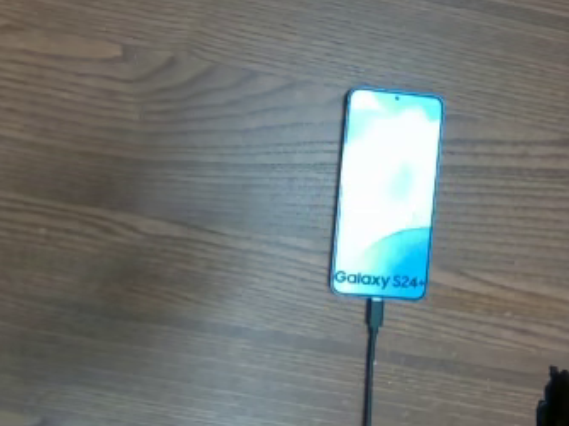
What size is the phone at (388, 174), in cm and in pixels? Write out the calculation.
Physical span ≈ 15.6 cm
Endpoints: (377, 296), (396, 91)
Span in the image = sqrt((396 - 377)^2 + (296 - 91)^2) = 206 px
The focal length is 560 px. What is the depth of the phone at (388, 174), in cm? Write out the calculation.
Depth = focal length * physical span / span in the image = 560 * 15.6 / 206 = 42.4 cm
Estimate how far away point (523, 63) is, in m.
0.436
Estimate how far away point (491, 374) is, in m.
0.440
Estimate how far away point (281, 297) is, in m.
0.424
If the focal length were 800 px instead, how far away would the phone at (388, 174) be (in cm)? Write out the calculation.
Depth = focal length * physical span / span in the image = 800 * 15.6 / 206 = 60.6 cm
